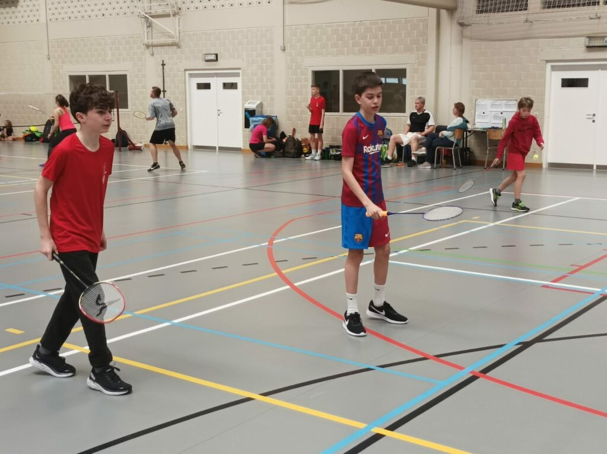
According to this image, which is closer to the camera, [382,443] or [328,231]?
[382,443]

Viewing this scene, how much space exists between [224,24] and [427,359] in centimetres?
2013

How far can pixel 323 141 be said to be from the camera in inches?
847

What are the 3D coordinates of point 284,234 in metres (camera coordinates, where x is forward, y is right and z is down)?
(9.06, -0.25, 0.09)

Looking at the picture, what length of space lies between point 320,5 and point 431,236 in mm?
13682

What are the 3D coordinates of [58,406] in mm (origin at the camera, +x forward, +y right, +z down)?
(3871, -1347, 989)

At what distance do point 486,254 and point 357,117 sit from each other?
11.0 feet

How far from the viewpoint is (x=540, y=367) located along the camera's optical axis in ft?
14.3

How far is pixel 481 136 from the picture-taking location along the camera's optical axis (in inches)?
740

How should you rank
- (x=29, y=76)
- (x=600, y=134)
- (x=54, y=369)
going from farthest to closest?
(x=29, y=76), (x=600, y=134), (x=54, y=369)

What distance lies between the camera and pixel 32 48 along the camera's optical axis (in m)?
28.3

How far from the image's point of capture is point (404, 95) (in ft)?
65.0

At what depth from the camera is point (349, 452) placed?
330 cm

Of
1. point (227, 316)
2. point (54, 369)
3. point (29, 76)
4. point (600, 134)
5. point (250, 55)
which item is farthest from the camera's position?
point (29, 76)

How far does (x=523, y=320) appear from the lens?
537 centimetres

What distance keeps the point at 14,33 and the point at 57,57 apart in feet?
9.46

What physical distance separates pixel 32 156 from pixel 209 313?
17553 millimetres

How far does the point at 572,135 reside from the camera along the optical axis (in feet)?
58.2

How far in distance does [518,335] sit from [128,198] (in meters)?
8.78

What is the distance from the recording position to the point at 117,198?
1239cm

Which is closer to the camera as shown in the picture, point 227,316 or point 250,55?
point 227,316

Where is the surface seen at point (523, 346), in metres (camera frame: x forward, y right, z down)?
(4.77, 1.49, 0.81)

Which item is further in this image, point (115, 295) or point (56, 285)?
point (56, 285)
